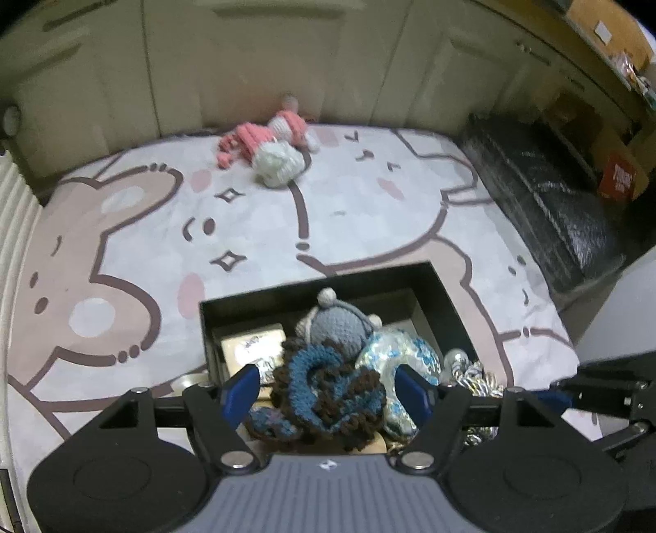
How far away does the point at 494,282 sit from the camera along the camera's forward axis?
35.6 centimetres

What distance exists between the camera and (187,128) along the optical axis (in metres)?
0.378

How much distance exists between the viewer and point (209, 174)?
35.6 cm

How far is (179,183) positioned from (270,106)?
0.183 metres

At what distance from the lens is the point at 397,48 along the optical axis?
0.329 m

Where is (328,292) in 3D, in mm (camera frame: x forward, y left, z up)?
(235, -2, 5)

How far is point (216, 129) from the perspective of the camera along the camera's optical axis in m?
0.392

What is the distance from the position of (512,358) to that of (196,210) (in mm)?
407

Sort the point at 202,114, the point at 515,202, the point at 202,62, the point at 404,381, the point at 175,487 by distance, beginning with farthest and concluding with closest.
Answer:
the point at 515,202, the point at 202,114, the point at 202,62, the point at 404,381, the point at 175,487

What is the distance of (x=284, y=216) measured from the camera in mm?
342

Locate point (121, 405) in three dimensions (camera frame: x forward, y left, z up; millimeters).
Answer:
(78, 66, -34)

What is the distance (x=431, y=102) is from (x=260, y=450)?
22.34 inches

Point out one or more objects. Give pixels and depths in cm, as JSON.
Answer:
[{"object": "grey crochet ball", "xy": [338, 326], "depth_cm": 23.0}, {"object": "black box", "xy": [246, 306], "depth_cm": 23.2}, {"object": "gold packet", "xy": [252, 342], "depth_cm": 23.7}, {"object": "blue floral pouch", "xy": [404, 353], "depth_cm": 23.9}, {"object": "black wrapped block", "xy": [545, 189], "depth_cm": 37.9}, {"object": "pink crochet doll", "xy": [263, 133], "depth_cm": 35.8}]

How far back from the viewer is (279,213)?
342 millimetres

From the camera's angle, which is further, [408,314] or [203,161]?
[203,161]

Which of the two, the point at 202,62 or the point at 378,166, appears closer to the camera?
the point at 202,62

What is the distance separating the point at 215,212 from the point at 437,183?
1.080 ft

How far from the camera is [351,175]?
1.310ft
